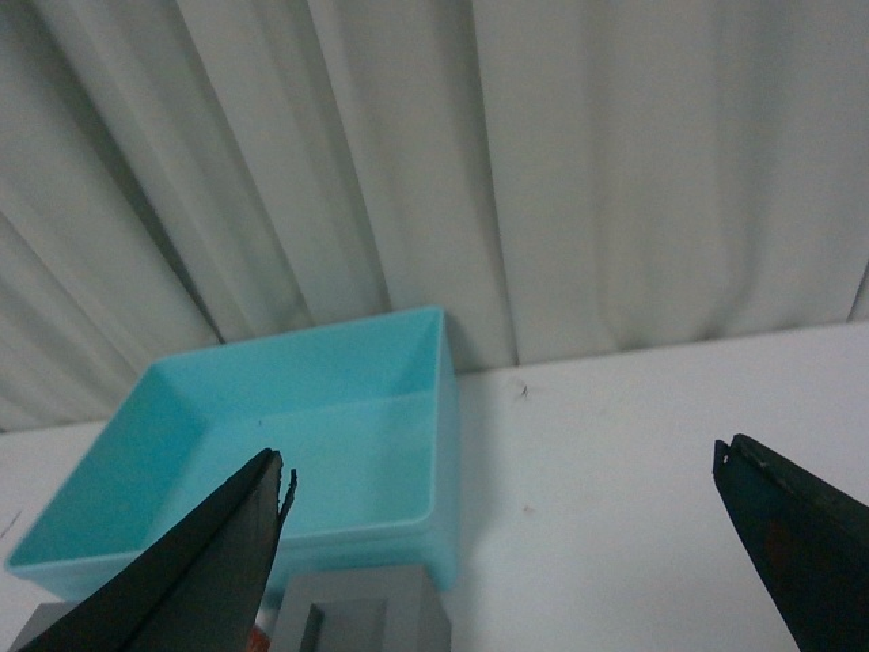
Input: Where does the square-recess cube at (361, 616) sit, left or right, with respect to the gripper?
Output: Left
Input: Where does the box at (408, 542) sit, left or right, with respect to the gripper?
Output: Left
Input: Compute the depth of the box at (408, 542) in camera coordinates.
Output: 0.348 m
